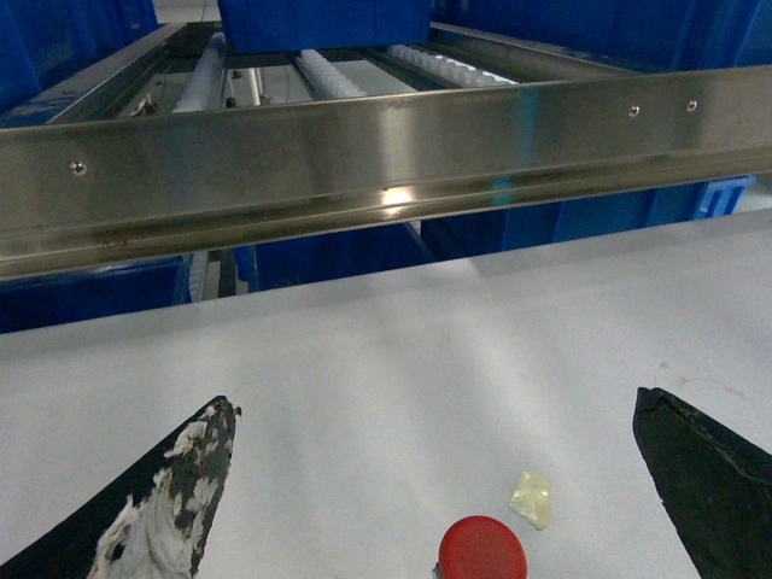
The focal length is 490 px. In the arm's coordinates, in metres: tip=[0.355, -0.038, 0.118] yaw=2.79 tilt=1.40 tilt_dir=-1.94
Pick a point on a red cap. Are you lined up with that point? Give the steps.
Red cap: pixel (478, 549)
Where the gripper would land if lowered straight down: below the picture
Offset right in the picture: about 0.031 m
Offset up in the picture: about 0.028 m
Picture right, in the arm's axes = (cos(yaw), sin(yaw)) = (cos(2.79), sin(2.79)) = (-0.939, 0.344)
Picture up, in the arm's axes = (-sin(yaw), cos(yaw)) = (-0.344, -0.939)
Move = offset right * picture right + offset up * picture up = 0.031 * (-0.939, 0.344) + 0.028 * (-0.344, -0.939) = (-0.039, -0.016) m
Goal = tip + move = (0.355, -0.038) + (-0.039, -0.016) = (0.316, -0.054) m
Distance to move = sqrt((-0.039)^2 + (-0.016)^2) = 0.042 m
Lined up (within 0.02 m)? 0.042 >= 0.02, so no
